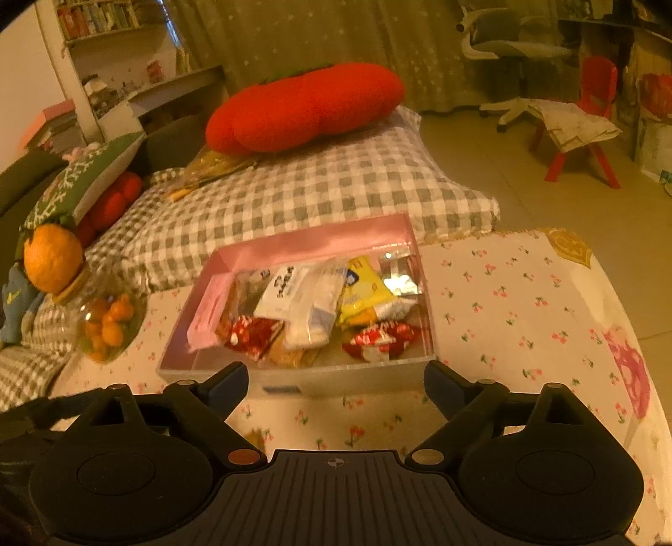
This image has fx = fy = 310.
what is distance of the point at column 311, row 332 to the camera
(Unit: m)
0.250 m
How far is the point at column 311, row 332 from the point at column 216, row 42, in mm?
2115 mm
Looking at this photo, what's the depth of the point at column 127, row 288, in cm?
41.2 cm
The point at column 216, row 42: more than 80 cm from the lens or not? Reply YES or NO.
YES
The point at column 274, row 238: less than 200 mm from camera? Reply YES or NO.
NO
